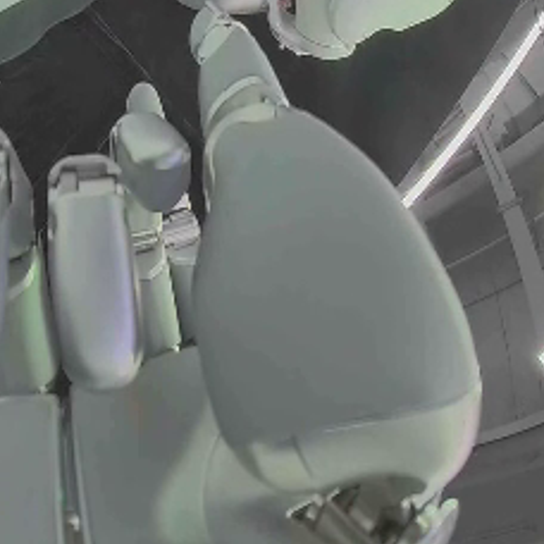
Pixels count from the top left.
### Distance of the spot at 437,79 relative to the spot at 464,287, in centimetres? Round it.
~213 centimetres.

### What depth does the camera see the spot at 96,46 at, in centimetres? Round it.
~64 centimetres.

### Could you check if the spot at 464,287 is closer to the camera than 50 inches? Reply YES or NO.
NO.

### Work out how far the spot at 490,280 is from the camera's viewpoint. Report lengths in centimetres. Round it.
~266 centimetres.

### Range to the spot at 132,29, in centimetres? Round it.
~66 centimetres.

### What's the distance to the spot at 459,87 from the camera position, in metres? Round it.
~1.17 metres.

